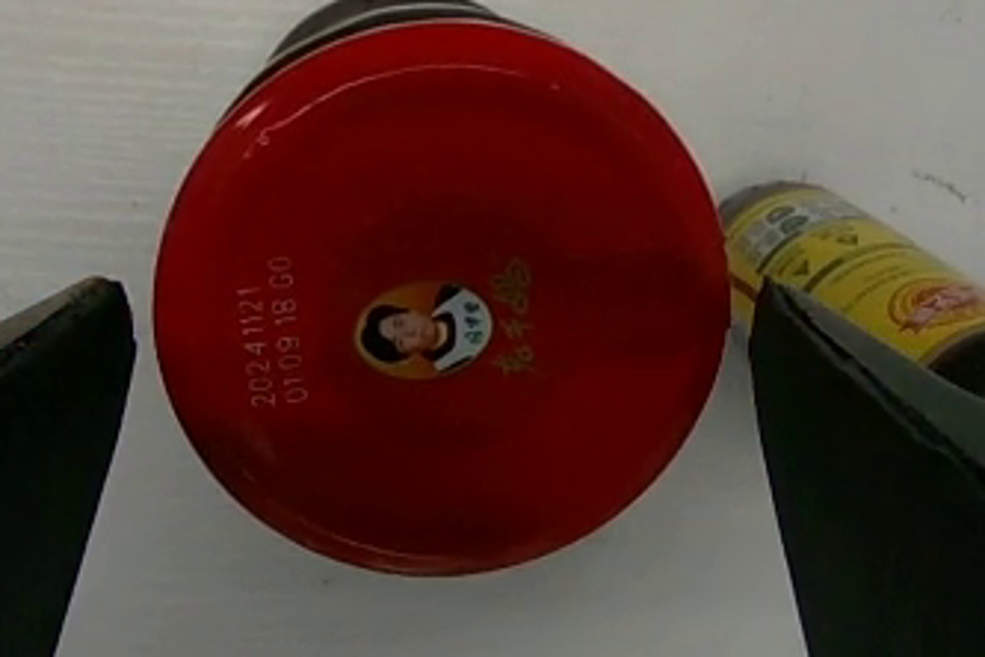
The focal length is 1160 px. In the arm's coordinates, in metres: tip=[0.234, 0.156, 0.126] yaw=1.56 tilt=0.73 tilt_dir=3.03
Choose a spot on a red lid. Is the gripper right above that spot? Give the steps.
Red lid: pixel (445, 297)
Spot straight below the gripper: (439, 312)
Gap right in the image ≈ -0.001 m
Gap up in the image ≈ 0.007 m
Image right, in the arm's axes = (cos(yaw), sin(yaw)) = (cos(1.56), sin(1.56)) = (0.011, 1.000)
Image up, in the arm's axes = (-sin(yaw), cos(yaw)) = (-1.000, 0.011)
Move = gap right × image right + gap up × image up = -0.001 × (0.011, 1.000) + 0.007 × (-1.000, 0.011) = (-0.007, -0.001) m
Goal = tip + move = (0.234, 0.156) + (-0.007, -0.001) = (0.227, 0.155) m
Distance to move = √((-0.007)² + (-0.001)²) = 0.007 m
Lined up (within 0.02 m)? 0.007 < 0.02, so yes
